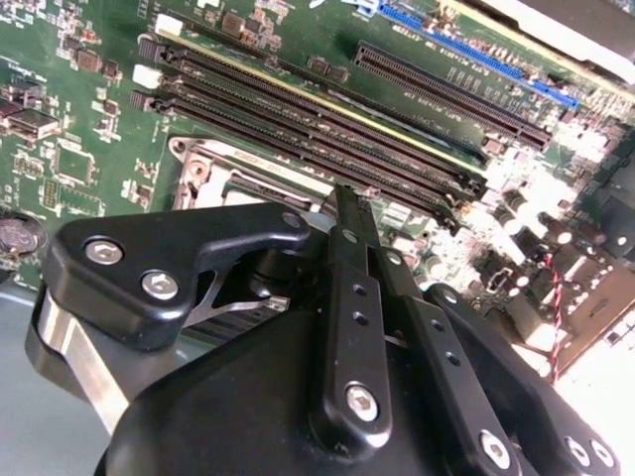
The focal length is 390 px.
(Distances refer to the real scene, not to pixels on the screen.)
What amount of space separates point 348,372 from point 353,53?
5.26 inches

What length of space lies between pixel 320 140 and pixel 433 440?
0.429 feet

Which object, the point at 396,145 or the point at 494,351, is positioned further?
the point at 396,145

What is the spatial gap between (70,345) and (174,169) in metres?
0.126

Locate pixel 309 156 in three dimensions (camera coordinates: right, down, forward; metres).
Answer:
(-0.003, -0.035, 0.175)

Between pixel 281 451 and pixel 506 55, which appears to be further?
pixel 506 55

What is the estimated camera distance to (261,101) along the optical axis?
16.8 centimetres

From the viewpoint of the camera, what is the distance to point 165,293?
2.80 inches

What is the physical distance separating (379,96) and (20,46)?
0.496 feet

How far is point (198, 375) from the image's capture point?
63mm

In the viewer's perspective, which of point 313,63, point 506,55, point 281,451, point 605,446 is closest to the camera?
point 281,451

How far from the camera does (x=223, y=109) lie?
16.9 cm

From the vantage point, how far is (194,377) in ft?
0.206

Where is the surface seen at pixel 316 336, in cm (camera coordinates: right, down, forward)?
(0.0, 2.1, 8.2)

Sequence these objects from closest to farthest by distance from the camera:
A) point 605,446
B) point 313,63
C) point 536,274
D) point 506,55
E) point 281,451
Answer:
point 281,451 < point 605,446 < point 506,55 < point 313,63 < point 536,274

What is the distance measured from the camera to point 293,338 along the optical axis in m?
0.080

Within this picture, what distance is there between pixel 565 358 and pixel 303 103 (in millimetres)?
176

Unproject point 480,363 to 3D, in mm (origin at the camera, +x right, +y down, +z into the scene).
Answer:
(42, 33, 99)

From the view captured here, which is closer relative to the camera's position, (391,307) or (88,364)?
(88,364)

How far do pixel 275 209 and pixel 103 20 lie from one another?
0.116 metres

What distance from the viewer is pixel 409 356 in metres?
0.087

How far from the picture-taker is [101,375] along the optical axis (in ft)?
0.215

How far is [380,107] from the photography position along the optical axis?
0.165 metres
